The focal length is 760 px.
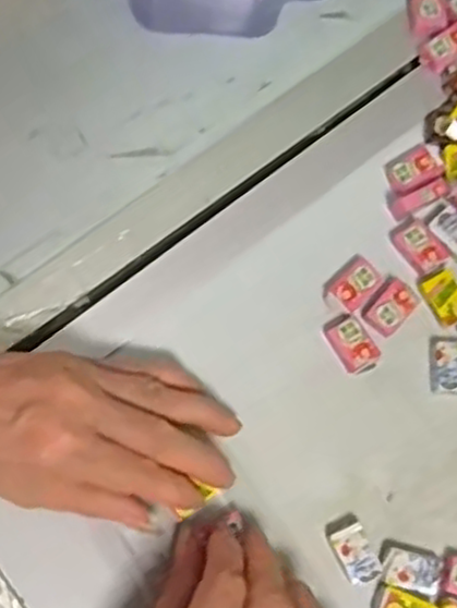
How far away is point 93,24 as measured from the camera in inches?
16.35

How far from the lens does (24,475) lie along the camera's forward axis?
306 mm

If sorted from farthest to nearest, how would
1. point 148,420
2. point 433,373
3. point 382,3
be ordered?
point 382,3
point 433,373
point 148,420

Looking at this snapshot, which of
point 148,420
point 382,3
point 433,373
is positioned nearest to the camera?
point 148,420

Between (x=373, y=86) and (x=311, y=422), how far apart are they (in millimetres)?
184

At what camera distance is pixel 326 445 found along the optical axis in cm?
37.4

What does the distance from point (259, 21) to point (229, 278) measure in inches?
5.52

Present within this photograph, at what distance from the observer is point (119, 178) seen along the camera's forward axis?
39.4cm

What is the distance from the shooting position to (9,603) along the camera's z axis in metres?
0.335

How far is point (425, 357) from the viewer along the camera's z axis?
1.260ft

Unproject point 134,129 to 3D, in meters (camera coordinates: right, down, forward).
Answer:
(-0.050, -0.092, 0.401)

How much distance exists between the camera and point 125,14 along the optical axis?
416 mm

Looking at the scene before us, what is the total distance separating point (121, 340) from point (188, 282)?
0.145 ft

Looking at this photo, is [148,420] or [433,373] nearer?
[148,420]

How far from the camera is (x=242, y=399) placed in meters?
0.378

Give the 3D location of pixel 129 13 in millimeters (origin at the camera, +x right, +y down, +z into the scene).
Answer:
(-55, -157, 416)

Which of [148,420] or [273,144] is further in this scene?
[273,144]

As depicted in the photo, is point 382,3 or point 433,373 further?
point 382,3

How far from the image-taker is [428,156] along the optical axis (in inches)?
16.01

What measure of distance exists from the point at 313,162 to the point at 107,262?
0.120 metres

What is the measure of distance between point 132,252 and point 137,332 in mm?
42

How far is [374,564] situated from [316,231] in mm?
164

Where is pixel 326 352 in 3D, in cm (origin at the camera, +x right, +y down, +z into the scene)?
(4.7, 2.5, 38.0)
